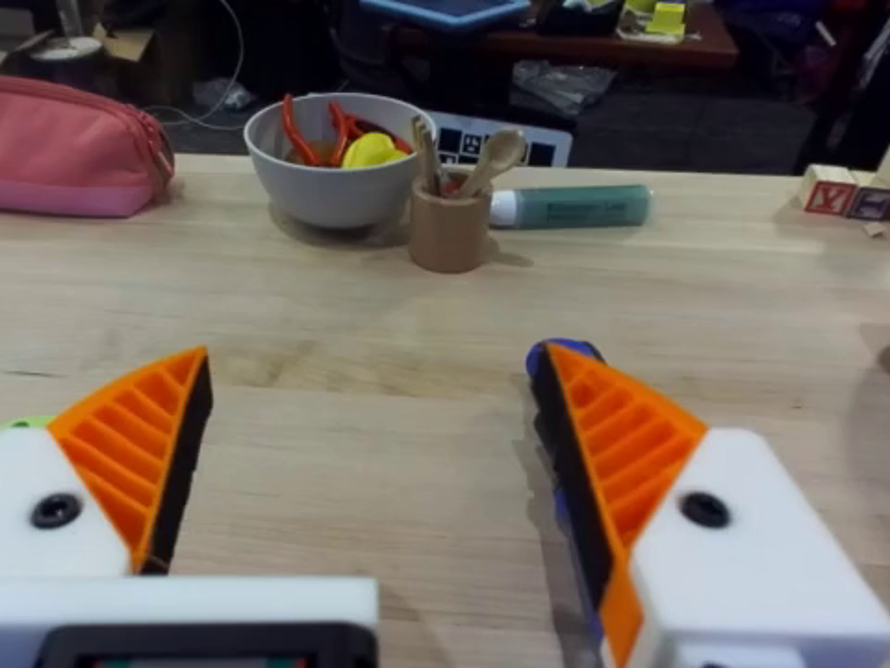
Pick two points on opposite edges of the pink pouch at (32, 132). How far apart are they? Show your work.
True size ≈ 10.4 cm
Endpoints: (25, 210), (38, 83)
Size in the image = √((38 − 25)² + (210 − 83)²) = 128 px
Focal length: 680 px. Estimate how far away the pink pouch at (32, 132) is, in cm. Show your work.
Distance = focal length × true size / size in the image = 680 × 10.4 / 128 = 55.2 cm
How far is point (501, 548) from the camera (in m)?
0.323
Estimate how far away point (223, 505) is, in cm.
34.2
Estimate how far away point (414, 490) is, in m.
0.349
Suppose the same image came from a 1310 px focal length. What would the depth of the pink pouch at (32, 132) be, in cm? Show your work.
Distance = focal length × true size / size in the image = 1310 × 10.4 / 128 = 106.4 cm
